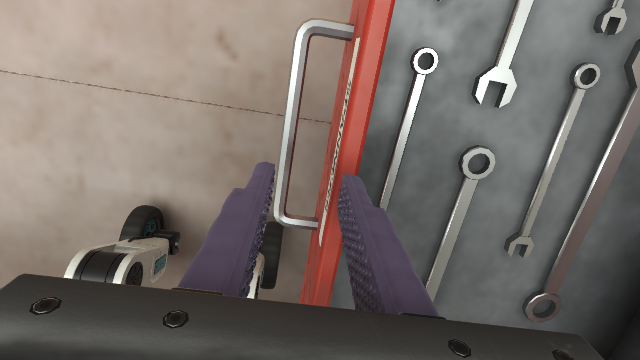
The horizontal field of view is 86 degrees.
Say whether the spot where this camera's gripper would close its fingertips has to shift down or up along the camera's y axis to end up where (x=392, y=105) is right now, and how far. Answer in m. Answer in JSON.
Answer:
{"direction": "up", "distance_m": 0.070}

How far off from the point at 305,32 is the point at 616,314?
470 mm

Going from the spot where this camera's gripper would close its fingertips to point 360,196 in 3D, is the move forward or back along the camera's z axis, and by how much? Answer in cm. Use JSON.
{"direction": "back", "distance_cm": 3.5}

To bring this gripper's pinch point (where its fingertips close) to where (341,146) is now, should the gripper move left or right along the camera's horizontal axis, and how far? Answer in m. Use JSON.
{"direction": "right", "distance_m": 0.022}

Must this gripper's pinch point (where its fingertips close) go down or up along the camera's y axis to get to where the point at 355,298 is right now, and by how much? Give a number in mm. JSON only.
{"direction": "down", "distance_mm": 41}

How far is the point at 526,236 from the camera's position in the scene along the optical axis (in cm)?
34.9

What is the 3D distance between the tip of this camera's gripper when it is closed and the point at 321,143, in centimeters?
87.4

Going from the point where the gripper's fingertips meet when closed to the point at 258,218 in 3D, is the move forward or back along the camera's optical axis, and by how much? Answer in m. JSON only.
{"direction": "back", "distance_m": 0.073}

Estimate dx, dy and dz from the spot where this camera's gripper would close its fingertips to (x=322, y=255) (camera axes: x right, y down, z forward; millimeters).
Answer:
(10, 52, 47)

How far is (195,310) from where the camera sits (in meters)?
0.070

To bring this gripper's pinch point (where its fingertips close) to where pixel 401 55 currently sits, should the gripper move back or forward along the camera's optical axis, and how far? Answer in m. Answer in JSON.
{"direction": "forward", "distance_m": 0.081}

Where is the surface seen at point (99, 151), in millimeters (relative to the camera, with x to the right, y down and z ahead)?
(-680, -88, 1055)

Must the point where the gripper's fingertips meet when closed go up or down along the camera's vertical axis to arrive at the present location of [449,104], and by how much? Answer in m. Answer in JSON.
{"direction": "up", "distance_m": 0.072}

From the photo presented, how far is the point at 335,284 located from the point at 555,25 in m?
0.313

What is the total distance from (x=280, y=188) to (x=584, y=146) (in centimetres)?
29.0

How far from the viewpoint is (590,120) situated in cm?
31.6

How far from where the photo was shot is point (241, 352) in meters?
0.062

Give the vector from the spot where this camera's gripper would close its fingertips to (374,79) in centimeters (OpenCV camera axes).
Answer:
(4.1, -6.6, 0.2)

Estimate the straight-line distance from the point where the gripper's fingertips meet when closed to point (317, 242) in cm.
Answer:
9.1

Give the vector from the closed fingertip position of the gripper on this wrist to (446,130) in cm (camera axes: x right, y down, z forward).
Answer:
(12.4, -5.0, 10.6)
